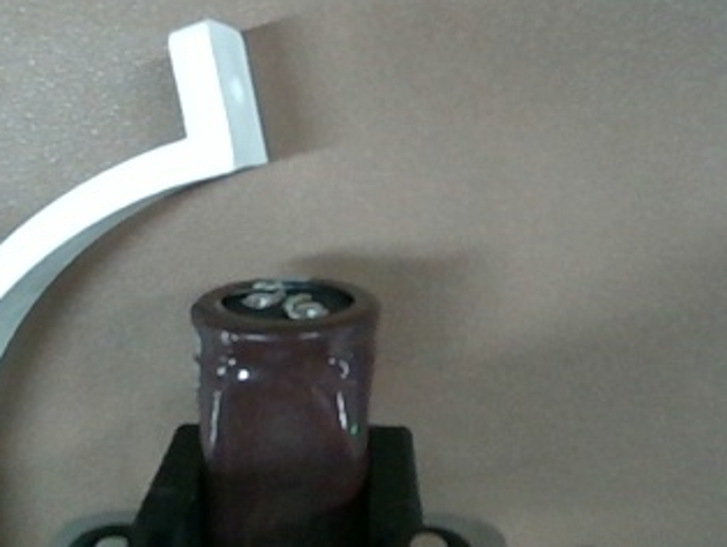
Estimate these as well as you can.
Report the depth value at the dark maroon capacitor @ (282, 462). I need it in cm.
14.1 cm
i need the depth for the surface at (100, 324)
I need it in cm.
17.8 cm
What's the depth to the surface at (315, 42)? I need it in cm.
16.3 cm
